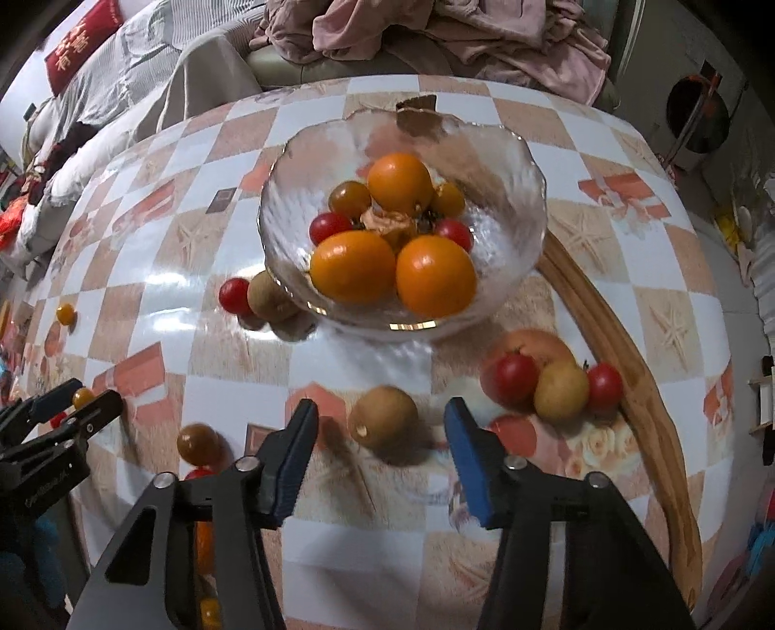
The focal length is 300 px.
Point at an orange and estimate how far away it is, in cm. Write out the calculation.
Location: (434, 270)
Edges: (396, 285), (472, 266)
Apparent size = sqrt((472 - 396)^2 + (285 - 266)^2) = 78 px
Actual size: about 3.1 cm
Distance = focal length * actual size / apparent size = 300 * 3.1 / 78 = 11.9 cm
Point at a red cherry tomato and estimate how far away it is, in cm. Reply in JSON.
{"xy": [327, 224], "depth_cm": 13.5}
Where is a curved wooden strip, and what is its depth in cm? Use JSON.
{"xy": [609, 342], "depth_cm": 11.6}
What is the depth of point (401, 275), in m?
0.115
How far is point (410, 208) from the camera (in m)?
0.132
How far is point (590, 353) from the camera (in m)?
0.125
